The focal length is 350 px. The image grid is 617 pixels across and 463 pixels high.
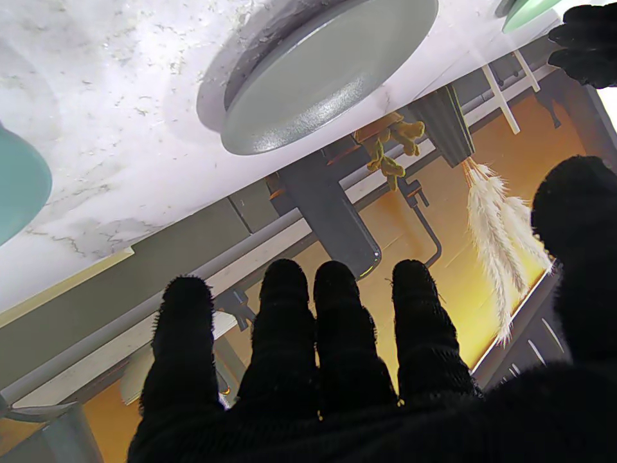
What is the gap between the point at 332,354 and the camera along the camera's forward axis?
113mm

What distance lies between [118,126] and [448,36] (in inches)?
13.51

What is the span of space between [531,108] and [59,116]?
98.1cm

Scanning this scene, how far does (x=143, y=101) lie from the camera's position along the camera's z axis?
18.8cm

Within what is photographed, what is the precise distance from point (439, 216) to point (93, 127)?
617 mm

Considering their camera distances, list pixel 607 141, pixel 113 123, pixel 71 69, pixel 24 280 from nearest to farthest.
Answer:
pixel 71 69
pixel 113 123
pixel 24 280
pixel 607 141

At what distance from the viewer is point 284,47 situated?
187 millimetres

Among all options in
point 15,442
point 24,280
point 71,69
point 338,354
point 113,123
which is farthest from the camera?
point 15,442

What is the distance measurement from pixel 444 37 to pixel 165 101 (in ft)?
1.003

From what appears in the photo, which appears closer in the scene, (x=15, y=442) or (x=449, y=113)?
(x=15, y=442)

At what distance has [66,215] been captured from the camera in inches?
10.35

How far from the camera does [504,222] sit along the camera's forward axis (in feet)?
2.420

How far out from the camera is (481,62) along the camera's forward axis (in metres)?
0.640

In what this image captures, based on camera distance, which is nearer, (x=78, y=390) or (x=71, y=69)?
(x=71, y=69)

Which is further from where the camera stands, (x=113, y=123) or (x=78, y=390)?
(x=78, y=390)

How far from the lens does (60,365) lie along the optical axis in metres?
0.440

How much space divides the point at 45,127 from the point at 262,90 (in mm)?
112

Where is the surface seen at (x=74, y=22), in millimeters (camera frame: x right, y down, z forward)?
(-79, -71, 126)

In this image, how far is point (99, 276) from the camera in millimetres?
466

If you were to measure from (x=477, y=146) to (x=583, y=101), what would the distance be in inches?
18.86

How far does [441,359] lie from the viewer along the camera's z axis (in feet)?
0.345

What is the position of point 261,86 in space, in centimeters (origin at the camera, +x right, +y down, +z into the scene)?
(-2.8, -8.8, 21.5)

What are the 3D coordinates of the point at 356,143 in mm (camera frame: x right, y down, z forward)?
(89, -159, 630)
